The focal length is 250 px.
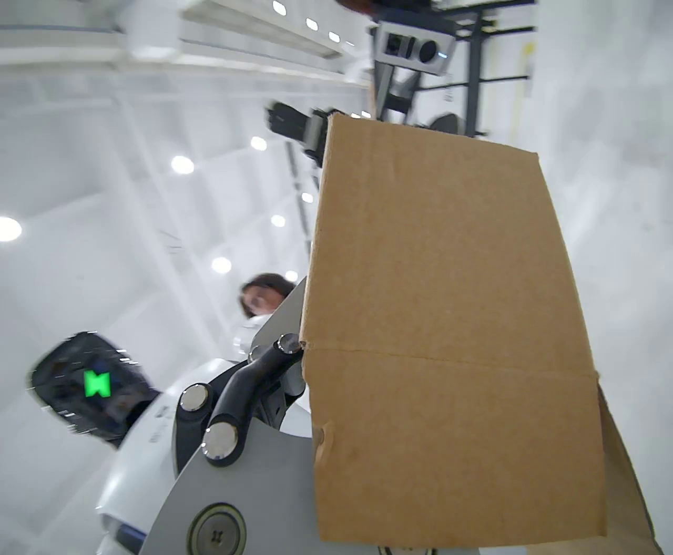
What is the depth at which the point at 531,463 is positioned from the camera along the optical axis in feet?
0.16

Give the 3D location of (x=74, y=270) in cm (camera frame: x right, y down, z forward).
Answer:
(-248.0, 0.6, 244.2)

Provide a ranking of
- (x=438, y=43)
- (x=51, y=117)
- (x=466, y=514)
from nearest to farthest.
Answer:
(x=466, y=514) → (x=438, y=43) → (x=51, y=117)

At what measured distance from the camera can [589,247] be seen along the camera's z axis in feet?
0.75

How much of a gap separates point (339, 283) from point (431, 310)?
2.5 centimetres

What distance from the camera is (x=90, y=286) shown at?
2556 millimetres

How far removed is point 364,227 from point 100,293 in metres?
3.50

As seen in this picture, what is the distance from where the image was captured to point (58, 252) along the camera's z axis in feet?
7.65

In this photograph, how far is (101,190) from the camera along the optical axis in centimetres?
256.8

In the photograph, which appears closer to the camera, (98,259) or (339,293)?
(339,293)

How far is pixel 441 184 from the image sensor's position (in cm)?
7.7

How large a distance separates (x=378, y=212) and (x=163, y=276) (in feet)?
11.65

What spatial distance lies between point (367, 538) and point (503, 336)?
53 mm

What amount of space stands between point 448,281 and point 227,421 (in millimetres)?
67

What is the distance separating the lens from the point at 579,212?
0.812ft

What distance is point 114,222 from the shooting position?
268.3 centimetres

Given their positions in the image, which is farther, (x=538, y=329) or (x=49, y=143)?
(x=49, y=143)

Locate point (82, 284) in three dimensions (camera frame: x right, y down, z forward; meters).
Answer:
(-2.445, 0.141, 2.504)

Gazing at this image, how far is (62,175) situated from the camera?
2.30m

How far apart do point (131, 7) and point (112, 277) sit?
104.97 inches

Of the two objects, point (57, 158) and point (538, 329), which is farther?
point (57, 158)

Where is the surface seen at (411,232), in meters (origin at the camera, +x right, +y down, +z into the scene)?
(0.026, -0.011, 0.071)

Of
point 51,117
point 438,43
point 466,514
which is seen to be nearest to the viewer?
point 466,514
